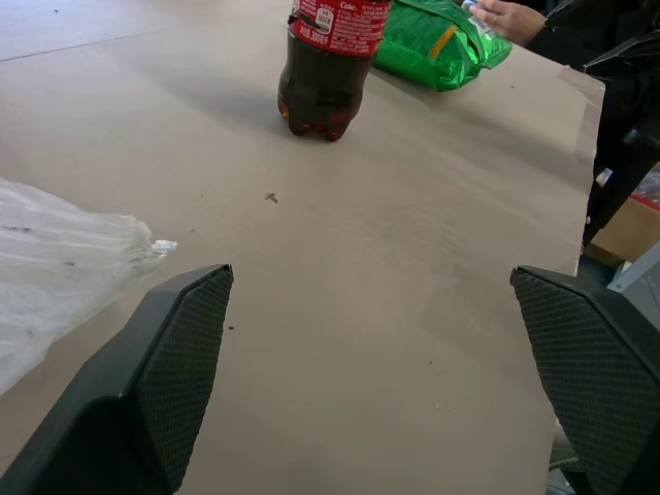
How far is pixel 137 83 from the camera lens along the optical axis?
0.896 ft

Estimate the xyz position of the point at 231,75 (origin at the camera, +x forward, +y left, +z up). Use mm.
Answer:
(311, 78, 133)

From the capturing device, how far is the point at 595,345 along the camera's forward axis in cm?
7.2

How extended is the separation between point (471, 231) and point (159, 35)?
29.2 centimetres

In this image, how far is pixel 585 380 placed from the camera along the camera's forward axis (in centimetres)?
7.4

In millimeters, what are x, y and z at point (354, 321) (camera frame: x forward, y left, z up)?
(176, -9, -31)

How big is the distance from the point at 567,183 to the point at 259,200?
25.6 centimetres

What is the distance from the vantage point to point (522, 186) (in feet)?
1.005

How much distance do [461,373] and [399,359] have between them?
0.027 metres

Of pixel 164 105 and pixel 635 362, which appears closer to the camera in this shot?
pixel 635 362

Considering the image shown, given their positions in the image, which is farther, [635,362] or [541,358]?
[541,358]

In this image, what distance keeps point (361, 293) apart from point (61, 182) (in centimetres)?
14.6

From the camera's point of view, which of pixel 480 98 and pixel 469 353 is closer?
pixel 469 353

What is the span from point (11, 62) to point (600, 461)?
0.346 meters

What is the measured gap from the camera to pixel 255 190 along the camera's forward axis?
22.4cm

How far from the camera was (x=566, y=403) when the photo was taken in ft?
0.261

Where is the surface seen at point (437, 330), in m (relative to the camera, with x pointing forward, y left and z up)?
(0.184, -0.047, -0.037)

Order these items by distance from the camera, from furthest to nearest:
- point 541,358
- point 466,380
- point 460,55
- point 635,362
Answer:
point 460,55
point 466,380
point 541,358
point 635,362

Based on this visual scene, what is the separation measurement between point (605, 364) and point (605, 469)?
0.057 ft

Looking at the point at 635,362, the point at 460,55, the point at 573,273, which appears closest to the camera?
the point at 635,362

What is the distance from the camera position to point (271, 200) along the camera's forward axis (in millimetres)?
222

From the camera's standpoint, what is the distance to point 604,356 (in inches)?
2.72

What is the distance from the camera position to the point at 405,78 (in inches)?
15.66
